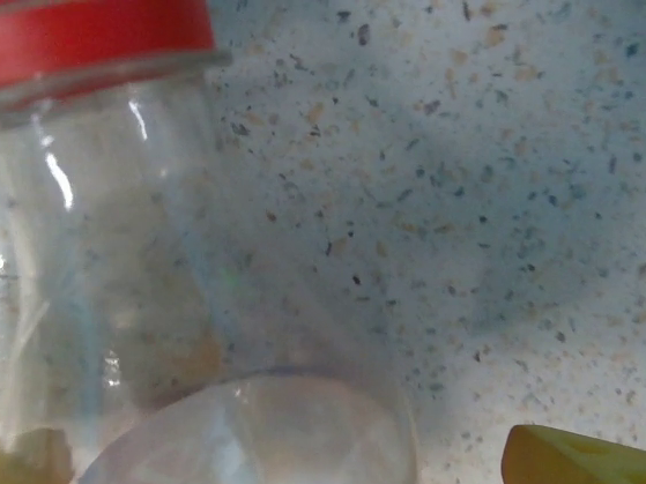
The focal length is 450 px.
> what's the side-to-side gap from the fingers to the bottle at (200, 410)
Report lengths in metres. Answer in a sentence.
To be in line with the bottle at (200, 410), the fingertips should slide 0.017 metres left.
